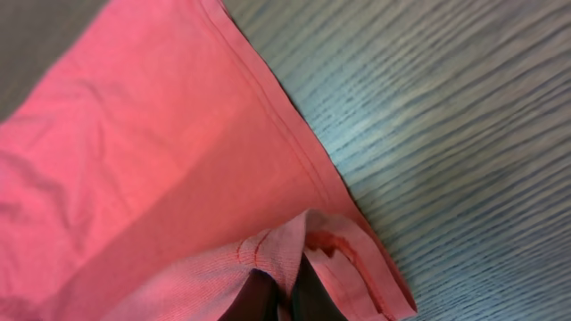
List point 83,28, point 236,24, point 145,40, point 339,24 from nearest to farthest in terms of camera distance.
point 339,24, point 236,24, point 145,40, point 83,28

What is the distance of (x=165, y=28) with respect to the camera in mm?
233

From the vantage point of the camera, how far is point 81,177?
266 millimetres

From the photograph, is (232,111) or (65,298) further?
(65,298)

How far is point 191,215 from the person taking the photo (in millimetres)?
230

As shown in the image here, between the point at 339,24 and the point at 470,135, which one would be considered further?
the point at 339,24

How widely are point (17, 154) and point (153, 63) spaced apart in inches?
7.49

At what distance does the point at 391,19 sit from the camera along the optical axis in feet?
0.59

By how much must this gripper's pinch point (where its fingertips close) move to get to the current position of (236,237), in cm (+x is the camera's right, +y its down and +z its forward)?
(-3.4, 2.4, 12.3)

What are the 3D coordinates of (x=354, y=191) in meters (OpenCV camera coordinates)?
(0.047, 0.021, 0.189)

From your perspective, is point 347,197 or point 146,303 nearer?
point 347,197

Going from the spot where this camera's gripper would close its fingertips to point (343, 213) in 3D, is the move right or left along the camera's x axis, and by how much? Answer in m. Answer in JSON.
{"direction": "right", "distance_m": 0.041}

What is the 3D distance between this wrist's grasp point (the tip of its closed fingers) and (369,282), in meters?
0.11

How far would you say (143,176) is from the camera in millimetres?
244

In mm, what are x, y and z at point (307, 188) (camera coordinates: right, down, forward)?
(17, 20, 200)

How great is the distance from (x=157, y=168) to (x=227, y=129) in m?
0.07

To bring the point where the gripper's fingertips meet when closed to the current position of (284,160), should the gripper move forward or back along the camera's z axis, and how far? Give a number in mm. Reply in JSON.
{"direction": "forward", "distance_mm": 110}

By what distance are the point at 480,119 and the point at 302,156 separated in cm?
10.8

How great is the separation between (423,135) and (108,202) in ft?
0.85

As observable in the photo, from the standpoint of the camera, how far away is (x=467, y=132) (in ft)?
0.55

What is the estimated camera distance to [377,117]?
184 mm

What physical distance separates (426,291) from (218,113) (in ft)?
0.61

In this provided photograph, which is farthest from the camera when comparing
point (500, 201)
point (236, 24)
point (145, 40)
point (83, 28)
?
point (83, 28)

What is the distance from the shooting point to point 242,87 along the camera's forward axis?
0.21 meters

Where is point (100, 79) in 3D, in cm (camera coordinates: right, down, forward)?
(-16.3, -7.1, 25.7)

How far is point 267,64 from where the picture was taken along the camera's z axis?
20.7 cm

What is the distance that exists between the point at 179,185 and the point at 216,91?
8.1 centimetres
